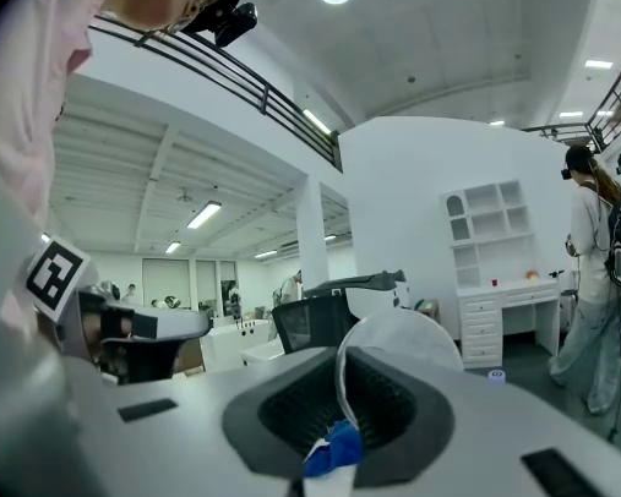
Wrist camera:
What distance separates the spot at pixel (x=326, y=301) from the camera? Approximately 1.13m
the camera and the spot at pixel (x=262, y=343) less than 7m apart? Yes
From this vantage point, how far off is the spot at pixel (x=475, y=230)? Approximately 1.50m
Next, the distance between the spot at pixel (x=385, y=157) and the spot at pixel (x=222, y=201). Approximately 2.69m
Pick the farther one: the spot at pixel (x=322, y=277) or the spot at pixel (x=385, y=157). The spot at pixel (x=385, y=157)
